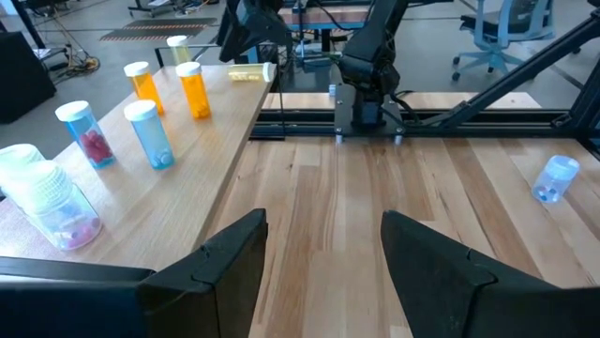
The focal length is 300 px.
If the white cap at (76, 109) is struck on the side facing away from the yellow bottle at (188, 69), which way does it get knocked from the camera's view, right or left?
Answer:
Right
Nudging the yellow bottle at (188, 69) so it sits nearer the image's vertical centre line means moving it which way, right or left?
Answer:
Right
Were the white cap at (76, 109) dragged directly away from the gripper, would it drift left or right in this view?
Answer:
Left
